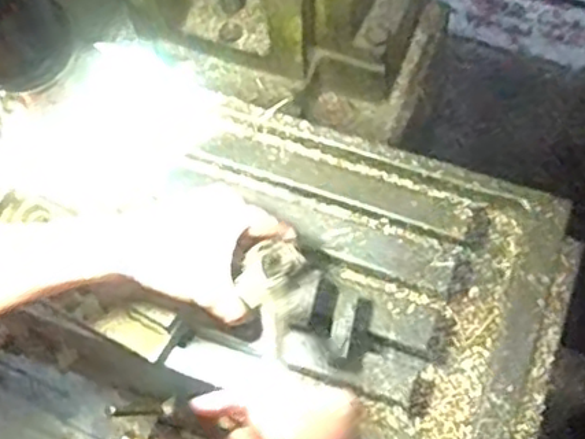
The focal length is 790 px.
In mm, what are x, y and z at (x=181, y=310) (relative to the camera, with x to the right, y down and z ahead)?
(-81, 66, 575)

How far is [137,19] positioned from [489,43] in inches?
41.81

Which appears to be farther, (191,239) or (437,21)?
(437,21)

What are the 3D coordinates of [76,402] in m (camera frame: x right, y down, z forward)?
(-0.204, 0.172, 0.746)

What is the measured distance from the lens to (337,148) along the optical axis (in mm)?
680

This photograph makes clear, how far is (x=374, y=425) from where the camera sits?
0.56 meters

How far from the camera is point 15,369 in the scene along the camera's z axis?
0.77m

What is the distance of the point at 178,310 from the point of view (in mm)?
574

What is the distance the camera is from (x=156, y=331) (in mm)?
573

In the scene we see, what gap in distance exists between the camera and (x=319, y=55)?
3.089 ft

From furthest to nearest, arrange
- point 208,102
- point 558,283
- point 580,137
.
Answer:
point 580,137 → point 208,102 → point 558,283

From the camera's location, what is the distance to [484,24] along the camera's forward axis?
67.65 inches

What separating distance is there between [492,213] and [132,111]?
0.32 meters

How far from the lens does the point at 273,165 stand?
67.2cm

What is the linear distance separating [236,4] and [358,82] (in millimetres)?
173

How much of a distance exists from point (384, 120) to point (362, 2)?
0.15 metres

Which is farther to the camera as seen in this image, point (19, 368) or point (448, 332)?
point (19, 368)

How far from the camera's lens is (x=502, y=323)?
0.62 meters

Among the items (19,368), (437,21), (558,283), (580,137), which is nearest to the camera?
(558,283)

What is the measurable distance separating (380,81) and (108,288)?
0.49m

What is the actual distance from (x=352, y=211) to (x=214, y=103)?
15.8 centimetres

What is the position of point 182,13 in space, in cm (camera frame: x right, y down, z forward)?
(-12.6, -23.8, 91.2)

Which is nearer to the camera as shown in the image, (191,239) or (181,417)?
(191,239)
